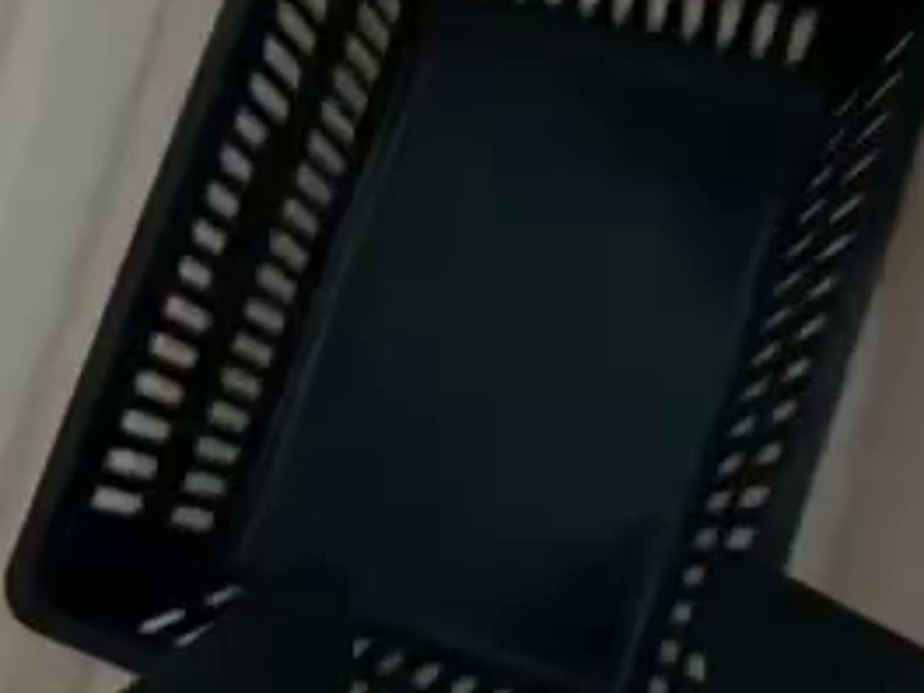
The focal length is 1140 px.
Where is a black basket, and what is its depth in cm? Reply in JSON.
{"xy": [474, 355], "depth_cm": 22.3}
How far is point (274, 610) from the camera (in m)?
0.090
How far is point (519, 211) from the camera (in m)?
0.226
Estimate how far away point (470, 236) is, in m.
0.227
